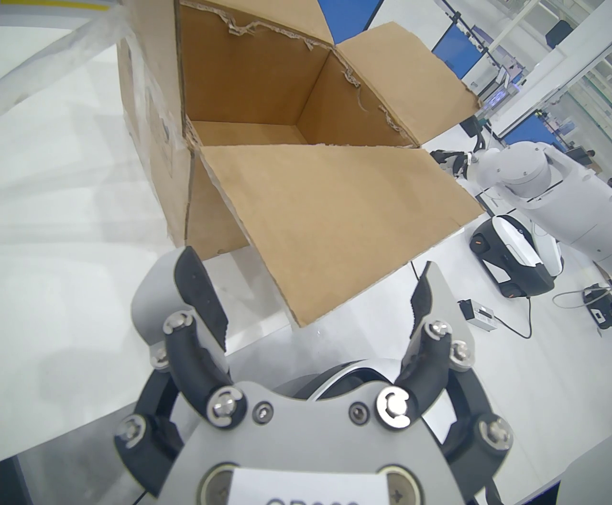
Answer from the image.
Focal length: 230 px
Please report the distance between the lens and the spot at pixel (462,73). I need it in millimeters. 3724 mm
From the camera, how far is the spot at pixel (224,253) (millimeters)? 282 mm
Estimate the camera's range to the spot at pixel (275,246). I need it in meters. 0.121 m
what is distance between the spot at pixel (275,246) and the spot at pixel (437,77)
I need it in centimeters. 38.7 cm
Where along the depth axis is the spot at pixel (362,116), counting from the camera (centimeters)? 35.0 cm
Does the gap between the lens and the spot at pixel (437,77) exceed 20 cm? yes
